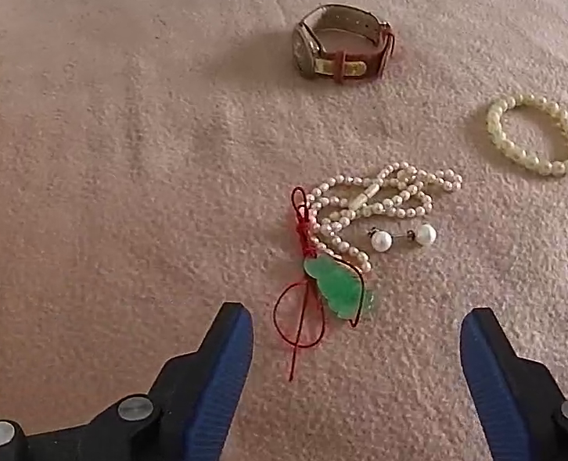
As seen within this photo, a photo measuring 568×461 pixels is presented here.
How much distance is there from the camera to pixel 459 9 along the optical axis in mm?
306

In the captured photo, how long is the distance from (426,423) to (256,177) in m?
0.127

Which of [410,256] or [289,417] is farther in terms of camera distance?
[410,256]

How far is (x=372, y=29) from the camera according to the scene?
0.882ft

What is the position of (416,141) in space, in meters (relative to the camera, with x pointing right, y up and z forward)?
(0.066, 0.045, 0.231)

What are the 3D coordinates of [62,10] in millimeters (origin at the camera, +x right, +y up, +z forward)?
(-171, 158, 306)

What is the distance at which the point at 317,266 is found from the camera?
0.621 feet

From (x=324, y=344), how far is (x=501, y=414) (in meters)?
0.097

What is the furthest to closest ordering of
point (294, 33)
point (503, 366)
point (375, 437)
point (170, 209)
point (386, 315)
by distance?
point (294, 33)
point (170, 209)
point (386, 315)
point (375, 437)
point (503, 366)

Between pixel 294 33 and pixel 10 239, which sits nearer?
pixel 10 239

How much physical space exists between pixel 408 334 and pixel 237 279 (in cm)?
6.9

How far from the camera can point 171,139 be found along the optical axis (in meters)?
0.233

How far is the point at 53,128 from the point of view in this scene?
237 mm

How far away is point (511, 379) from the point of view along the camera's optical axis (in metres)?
0.082

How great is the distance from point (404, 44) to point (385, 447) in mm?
232

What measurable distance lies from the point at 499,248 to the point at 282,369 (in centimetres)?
10.7

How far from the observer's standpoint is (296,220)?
0.204 m

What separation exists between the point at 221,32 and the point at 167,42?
35mm

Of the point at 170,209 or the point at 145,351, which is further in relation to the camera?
the point at 170,209

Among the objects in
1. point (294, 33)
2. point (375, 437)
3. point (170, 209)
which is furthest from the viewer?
point (294, 33)

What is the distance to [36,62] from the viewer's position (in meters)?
0.271

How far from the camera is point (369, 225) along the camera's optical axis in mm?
204

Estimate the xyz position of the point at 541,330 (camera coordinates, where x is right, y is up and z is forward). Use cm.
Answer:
(10.3, -4.3, 17.3)
